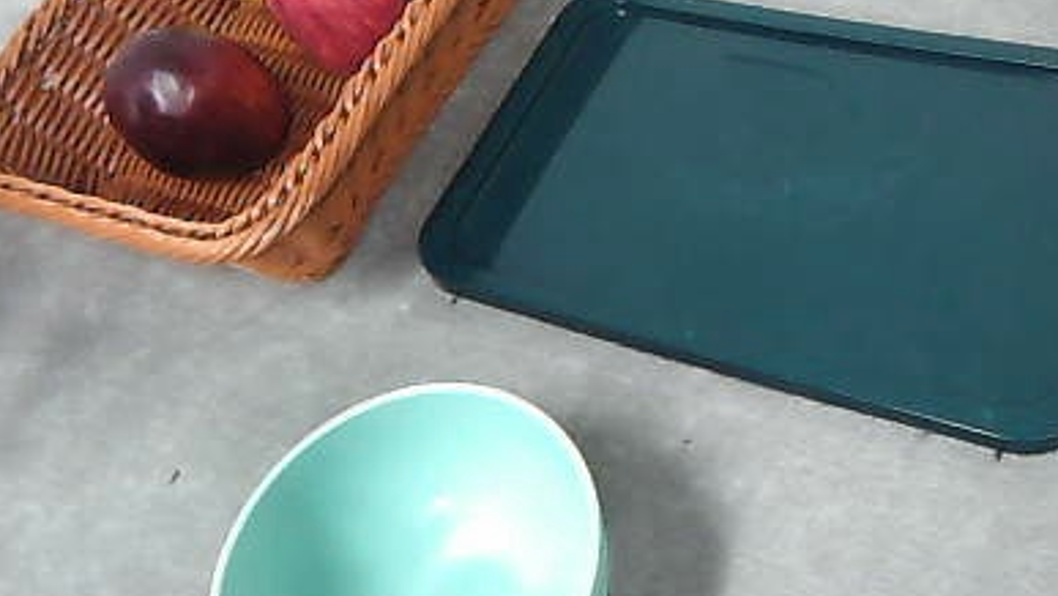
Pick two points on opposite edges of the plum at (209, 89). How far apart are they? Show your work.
Physical span: about 6.0 cm
Edge pixels: (142, 156), (247, 52)
Span in pixels = sqrt((247 - 142)^2 + (156 - 52)^2) = 148 px
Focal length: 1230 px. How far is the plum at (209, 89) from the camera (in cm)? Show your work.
Distance = focal length * physical span / span in pixels = 1230 * 6.0 / 148 = 49.9 cm
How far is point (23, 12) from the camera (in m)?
0.656
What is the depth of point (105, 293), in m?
0.528
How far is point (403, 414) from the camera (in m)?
0.389
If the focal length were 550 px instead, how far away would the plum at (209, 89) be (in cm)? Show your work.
Distance = focal length * physical span / span in pixels = 550 * 6.0 / 148 = 22.3 cm
